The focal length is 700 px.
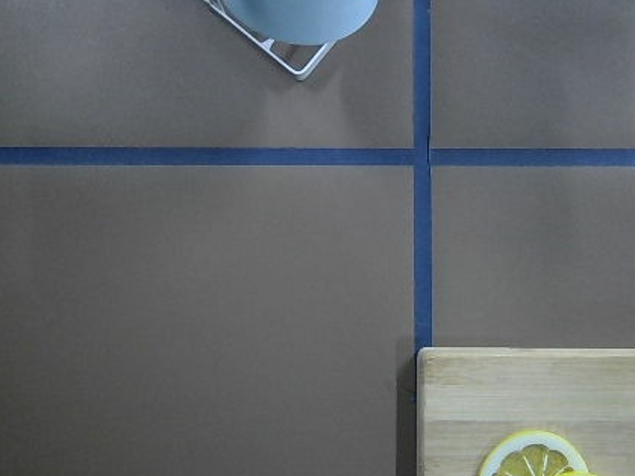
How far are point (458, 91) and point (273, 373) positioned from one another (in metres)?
0.189

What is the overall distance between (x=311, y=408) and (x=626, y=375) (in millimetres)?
170

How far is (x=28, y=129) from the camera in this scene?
1.316 feet

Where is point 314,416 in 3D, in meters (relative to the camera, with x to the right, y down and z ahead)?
(-0.001, 0.097, 0.392)

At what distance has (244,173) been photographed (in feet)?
1.302

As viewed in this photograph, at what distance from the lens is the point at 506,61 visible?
1.291ft

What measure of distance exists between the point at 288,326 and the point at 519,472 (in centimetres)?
14.3

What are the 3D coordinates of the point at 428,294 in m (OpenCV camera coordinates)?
(0.062, 0.032, 0.392)

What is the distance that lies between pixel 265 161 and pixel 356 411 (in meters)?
0.147

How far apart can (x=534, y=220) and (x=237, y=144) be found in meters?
0.172

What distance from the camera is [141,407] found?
1.296ft

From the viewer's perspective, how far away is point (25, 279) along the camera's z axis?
0.399 metres

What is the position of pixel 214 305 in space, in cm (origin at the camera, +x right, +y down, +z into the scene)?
(-5.7, 3.7, 39.5)

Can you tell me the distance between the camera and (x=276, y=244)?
39.5 centimetres

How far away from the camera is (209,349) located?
39.5cm

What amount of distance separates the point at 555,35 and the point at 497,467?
24.1cm

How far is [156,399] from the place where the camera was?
1.296ft

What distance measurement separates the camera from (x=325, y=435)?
15.40 inches
